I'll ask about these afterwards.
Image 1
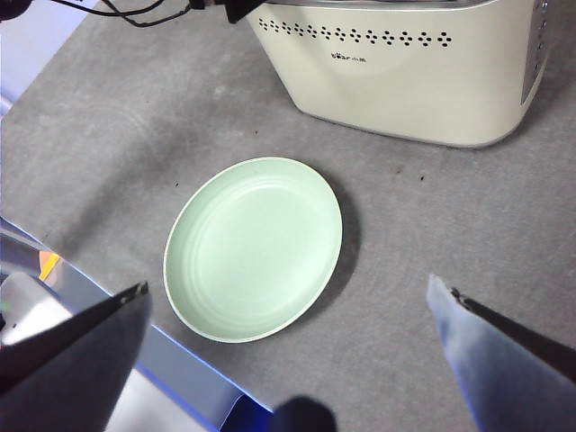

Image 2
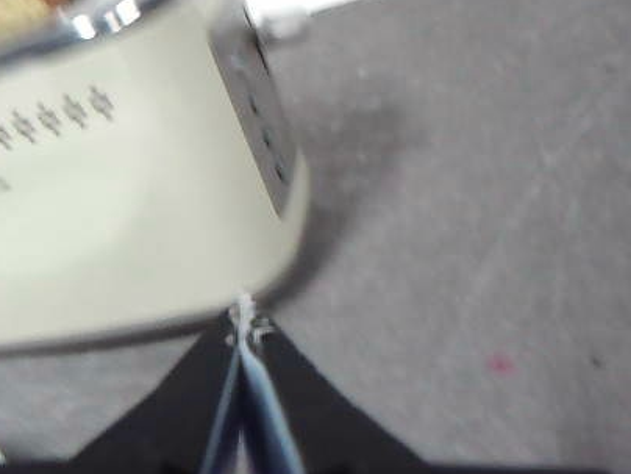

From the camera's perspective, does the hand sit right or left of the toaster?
Right

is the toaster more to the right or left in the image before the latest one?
Right

